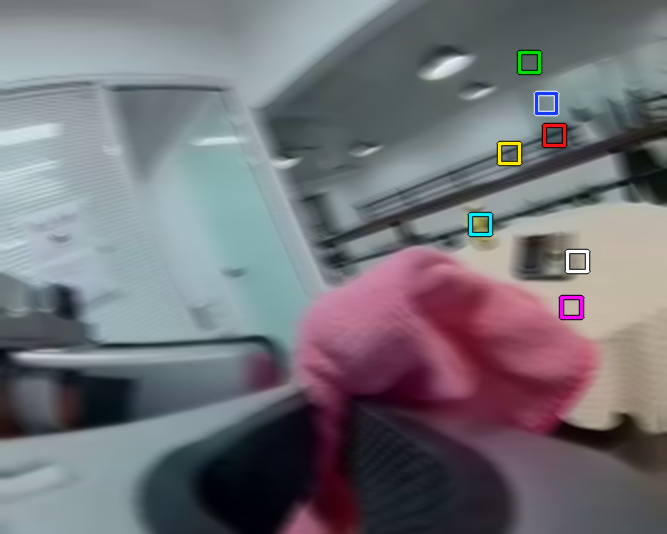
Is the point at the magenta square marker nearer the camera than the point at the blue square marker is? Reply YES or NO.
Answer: YES
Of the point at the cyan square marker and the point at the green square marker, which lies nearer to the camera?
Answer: the point at the cyan square marker
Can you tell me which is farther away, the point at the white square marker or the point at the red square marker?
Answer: the point at the red square marker
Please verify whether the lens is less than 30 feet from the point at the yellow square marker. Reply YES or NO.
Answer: YES
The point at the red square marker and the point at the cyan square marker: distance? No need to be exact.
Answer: 20 feet
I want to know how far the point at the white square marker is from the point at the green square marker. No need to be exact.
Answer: 20 feet
